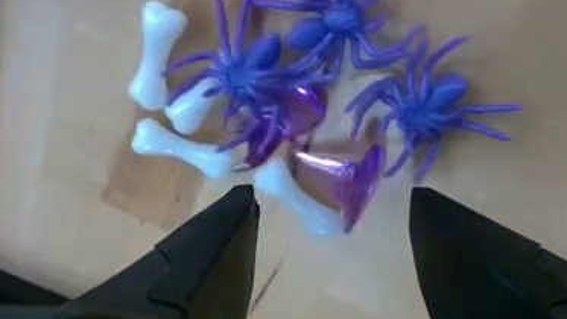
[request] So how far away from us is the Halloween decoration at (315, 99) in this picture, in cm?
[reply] Roughly 10.6 centimetres.
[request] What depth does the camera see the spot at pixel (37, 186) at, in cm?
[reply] About 14.1 centimetres.
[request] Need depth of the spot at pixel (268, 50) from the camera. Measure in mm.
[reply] Maybe 100 millimetres.
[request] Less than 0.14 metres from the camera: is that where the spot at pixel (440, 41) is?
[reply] Yes
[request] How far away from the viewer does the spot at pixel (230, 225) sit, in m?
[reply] Around 0.083 metres.
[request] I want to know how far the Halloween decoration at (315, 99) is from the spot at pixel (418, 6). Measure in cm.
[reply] I get 2.9 centimetres.
